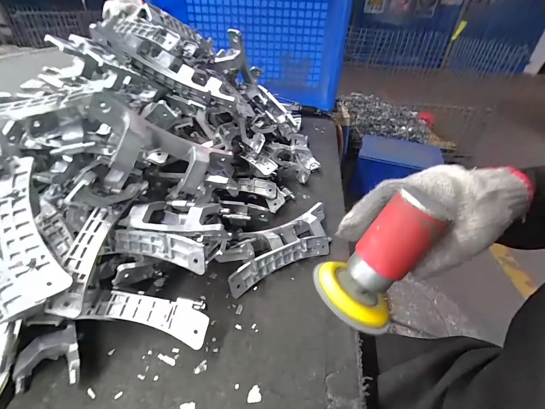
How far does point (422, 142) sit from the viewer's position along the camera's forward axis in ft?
7.65

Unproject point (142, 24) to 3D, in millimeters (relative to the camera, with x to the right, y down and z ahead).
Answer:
(-195, -270, 407)

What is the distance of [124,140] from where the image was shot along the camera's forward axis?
25.7 cm

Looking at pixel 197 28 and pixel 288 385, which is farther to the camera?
pixel 197 28

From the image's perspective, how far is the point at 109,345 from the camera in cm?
28.0

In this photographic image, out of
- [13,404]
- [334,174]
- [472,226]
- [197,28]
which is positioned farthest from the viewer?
[197,28]

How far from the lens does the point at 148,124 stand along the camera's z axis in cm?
27.8

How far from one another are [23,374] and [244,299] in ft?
0.70

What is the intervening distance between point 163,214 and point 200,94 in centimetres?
17.1

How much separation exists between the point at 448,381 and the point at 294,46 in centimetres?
109.0

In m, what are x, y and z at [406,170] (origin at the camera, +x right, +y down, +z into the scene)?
(0.919, -0.236, 1.855)

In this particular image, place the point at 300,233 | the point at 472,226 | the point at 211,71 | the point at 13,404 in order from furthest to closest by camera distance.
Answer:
the point at 211,71 → the point at 300,233 → the point at 13,404 → the point at 472,226

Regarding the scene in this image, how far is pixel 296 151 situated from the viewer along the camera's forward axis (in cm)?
59.1

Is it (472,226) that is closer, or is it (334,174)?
(472,226)

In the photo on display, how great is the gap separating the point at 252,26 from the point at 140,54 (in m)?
0.79

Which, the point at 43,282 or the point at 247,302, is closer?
the point at 43,282

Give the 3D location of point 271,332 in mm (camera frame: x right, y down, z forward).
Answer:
(-1, 143, 303)

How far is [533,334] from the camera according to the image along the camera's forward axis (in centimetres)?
22.3

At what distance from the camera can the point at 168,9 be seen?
0.90m

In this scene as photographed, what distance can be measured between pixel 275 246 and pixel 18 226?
10.60 inches

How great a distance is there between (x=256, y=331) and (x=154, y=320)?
108 mm

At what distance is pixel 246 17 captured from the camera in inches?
37.83

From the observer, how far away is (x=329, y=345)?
0.971 ft
